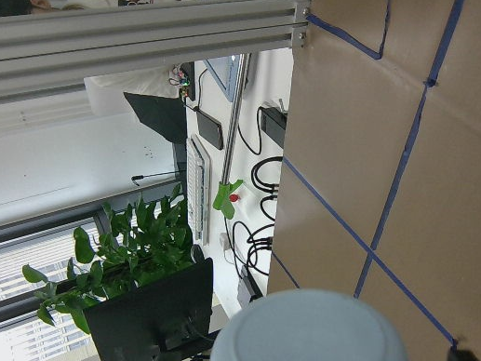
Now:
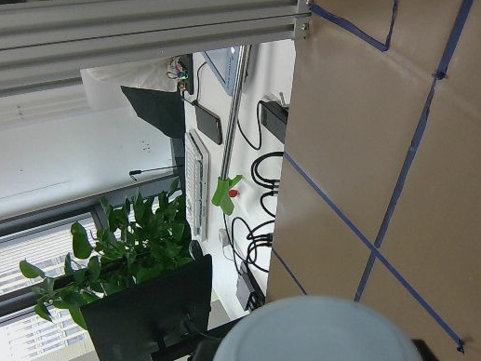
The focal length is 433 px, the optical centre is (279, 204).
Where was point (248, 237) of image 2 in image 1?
[249, 241]
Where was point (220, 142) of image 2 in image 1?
[220, 148]
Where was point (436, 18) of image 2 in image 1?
[427, 28]
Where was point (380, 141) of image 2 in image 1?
[374, 146]
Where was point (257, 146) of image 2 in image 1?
[257, 151]
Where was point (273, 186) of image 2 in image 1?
[272, 190]
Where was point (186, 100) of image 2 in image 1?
[188, 106]
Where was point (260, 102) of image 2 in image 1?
[259, 108]
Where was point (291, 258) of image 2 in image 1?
[290, 260]
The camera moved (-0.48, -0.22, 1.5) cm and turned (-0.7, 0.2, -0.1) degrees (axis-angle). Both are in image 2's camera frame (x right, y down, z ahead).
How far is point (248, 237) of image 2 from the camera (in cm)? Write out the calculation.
Match in image 1: (249, 241)
Lens distortion: small
Corrected for the turn = (249, 241) rotated by (0.7, -0.2, 0.1) degrees = (247, 236)
Shift in x = 247 - 248 = -1 px, too small to triangulate
Depth by eye ≈ 91.8 cm
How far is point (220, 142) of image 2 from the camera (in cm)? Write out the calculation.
Match in image 1: (220, 148)
Lens distortion: small
Corrected for the turn = (220, 148) rotated by (0.7, -0.2, 0.1) degrees = (218, 142)
Shift in x = 218 - 220 = -2 px, too small to triangulate
Depth by eye ≈ 113.8 cm
